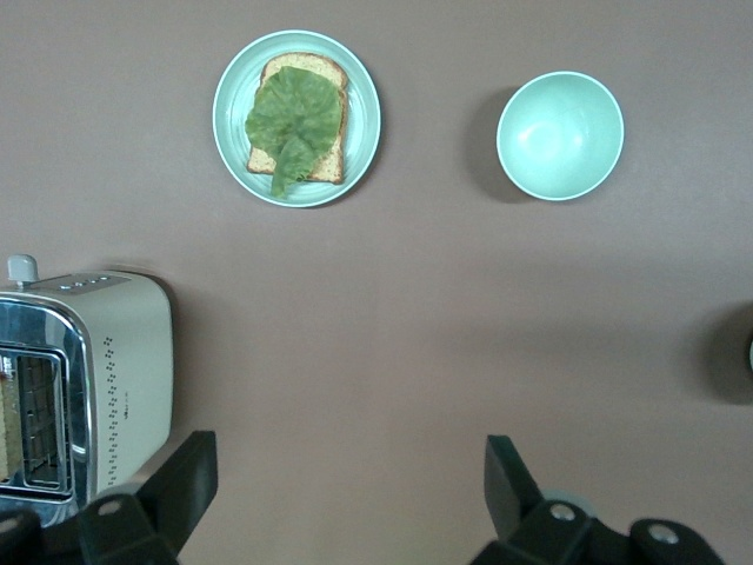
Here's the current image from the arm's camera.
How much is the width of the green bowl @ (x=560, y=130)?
13.3 centimeters
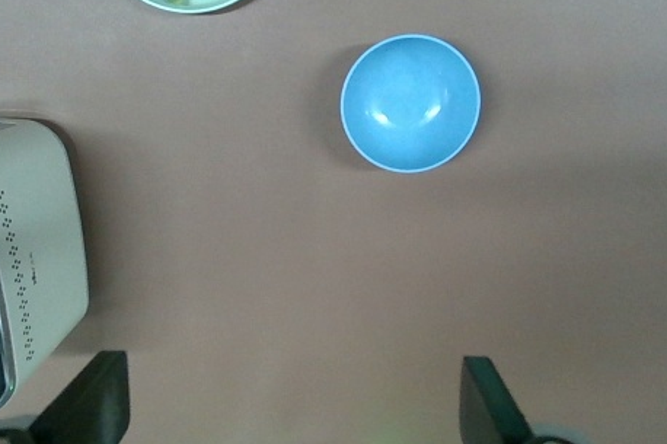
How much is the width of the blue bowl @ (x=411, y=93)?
13.6 centimeters
